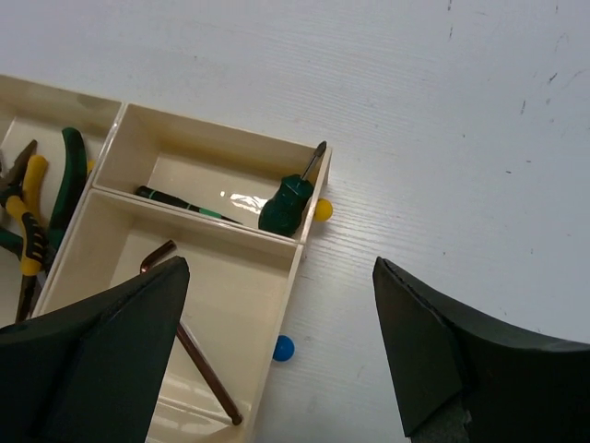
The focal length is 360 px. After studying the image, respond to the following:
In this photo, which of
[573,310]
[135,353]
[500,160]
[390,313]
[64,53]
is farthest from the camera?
[64,53]

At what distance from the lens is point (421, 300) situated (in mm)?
99

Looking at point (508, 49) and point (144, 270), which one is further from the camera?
point (508, 49)

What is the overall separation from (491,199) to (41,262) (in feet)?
1.267

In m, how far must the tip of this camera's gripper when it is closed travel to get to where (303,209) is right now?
0.144

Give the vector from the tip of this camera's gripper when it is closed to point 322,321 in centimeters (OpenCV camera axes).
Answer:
(2.9, 6.4, 15.9)

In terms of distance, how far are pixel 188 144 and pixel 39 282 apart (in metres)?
0.179

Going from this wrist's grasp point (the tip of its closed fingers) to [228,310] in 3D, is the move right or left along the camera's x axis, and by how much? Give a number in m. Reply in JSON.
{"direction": "left", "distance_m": 0.051}

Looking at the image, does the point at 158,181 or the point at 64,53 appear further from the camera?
the point at 64,53

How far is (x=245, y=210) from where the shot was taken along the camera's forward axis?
0.329 meters

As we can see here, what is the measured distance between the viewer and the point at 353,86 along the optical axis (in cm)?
35.5

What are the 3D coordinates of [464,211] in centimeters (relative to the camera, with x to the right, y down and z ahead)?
(15.1, -1.4, 32.2)

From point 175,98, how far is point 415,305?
0.341 m

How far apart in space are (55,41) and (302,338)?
0.404 metres

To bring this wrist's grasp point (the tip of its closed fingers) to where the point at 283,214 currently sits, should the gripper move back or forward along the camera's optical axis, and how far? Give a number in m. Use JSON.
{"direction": "forward", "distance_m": 0.136}

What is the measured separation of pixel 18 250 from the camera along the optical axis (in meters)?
0.301

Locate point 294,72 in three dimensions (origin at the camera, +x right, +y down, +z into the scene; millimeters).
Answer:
(-1, -155, 362)

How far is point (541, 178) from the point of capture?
324 millimetres

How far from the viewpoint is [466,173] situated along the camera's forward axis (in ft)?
1.081

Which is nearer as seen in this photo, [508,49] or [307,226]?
[307,226]

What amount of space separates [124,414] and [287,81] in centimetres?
33.1

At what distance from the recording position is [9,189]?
12.52 inches

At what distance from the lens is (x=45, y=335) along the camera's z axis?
71mm

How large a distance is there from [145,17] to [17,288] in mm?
302

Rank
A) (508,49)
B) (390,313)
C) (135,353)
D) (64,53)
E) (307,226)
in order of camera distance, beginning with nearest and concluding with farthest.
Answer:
1. (135,353)
2. (390,313)
3. (307,226)
4. (508,49)
5. (64,53)

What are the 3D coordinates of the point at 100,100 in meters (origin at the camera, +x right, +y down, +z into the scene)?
(-0.158, -0.102, 0.289)

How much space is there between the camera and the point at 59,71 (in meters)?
0.378
